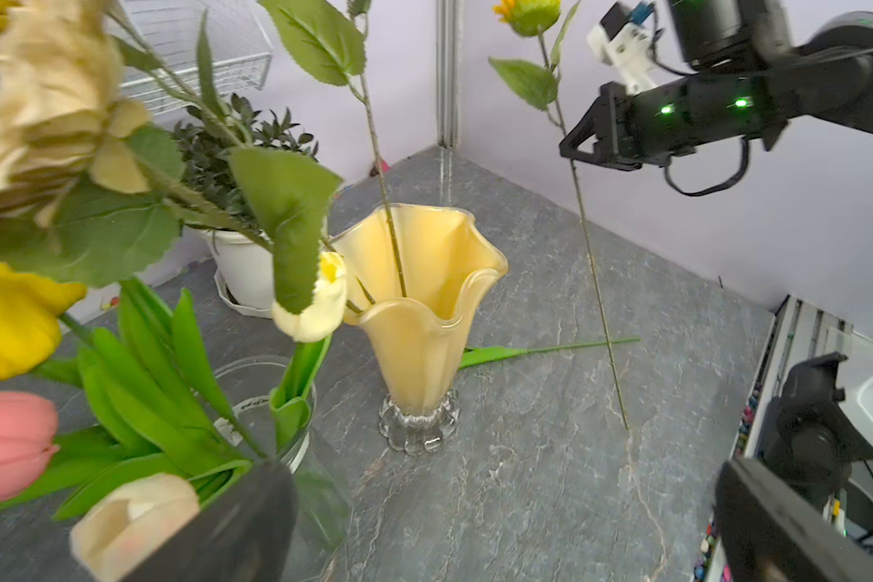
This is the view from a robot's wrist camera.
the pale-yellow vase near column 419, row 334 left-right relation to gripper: Left.
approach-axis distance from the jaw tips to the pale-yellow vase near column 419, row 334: 20.9 centimeters.
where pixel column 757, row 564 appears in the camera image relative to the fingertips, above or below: Below.
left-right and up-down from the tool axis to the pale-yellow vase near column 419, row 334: Left 5.9 centimeters and down 13.3 centimeters.
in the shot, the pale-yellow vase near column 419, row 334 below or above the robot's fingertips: Above.
